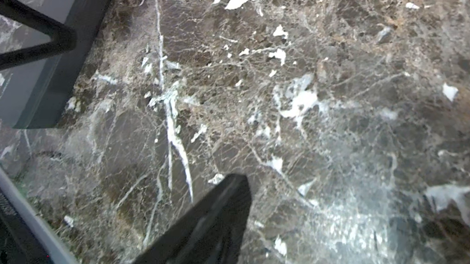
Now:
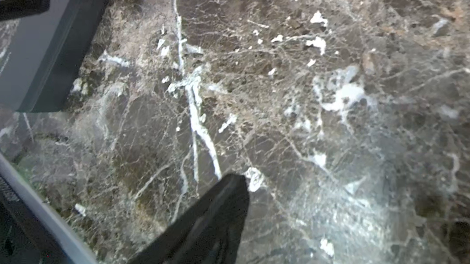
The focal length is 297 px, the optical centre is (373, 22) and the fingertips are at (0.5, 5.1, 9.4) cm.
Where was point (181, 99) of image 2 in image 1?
[160, 112]
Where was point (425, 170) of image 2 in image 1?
[367, 169]
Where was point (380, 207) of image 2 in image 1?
[328, 206]
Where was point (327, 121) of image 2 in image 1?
[284, 127]
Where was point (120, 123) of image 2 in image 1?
[107, 138]
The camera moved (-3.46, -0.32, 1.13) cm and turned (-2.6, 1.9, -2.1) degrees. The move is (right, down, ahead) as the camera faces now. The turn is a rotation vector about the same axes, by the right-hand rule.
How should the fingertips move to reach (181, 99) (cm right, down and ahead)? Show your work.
Same point in image 1: (160, 112)
Lens distortion: small
With the camera's turn undone = (160, 112) rotated by (2.6, -1.9, 2.1) degrees = (144, 91)
Shift in x = 144 - 181 = -37 px
Pixels from centre = 144 - 373 = -229 px
Depth = (focal length · move right - pixels from centre · move ahead) / shift = (297 · (-3.46) - (-229) · 1.13) / (-37) = (-1027.62 - (-258.77)) / (-37) = -768.85 / (-37) = 20.8 cm
Right of the camera ≈ -13.5 cm
Down from the camera ≈ 5.1 cm
From the fingertips = (right, down, depth) - fingertips = (-13.5, 5.1, 20.8) - (0.5, 5.1, 9.4) = (-14.0, 0.0, 11.4) cm
Between the fingers? no
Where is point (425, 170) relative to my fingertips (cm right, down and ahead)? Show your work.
Same point in image 1: (367, 169)
Lens distortion: small
With the camera's turn undone = (367, 169) rotated by (2.6, -1.9, 2.1) degrees = (352, 152)
Shift in x = 352 - 425 = -73 px
Pixels from centre = 352 - 373 = -21 px
Depth = (focal length · move right - pixels from centre · move ahead) / shift = (297 · (-3.46) - (-21) · 1.13) / (-73) = (-1027.62 - (-23.73)) / (-73) = -1003.89 / (-73) = 13.8 cm
Right of the camera ≈ 2.4 cm
Down from the camera ≈ 6.4 cm
From the fingertips = (right, down, depth) - fingertips = (2.4, 6.4, 13.8) - (0.5, 5.1, 9.4) = (1.9, 1.3, 4.4) cm
Between the fingers? no
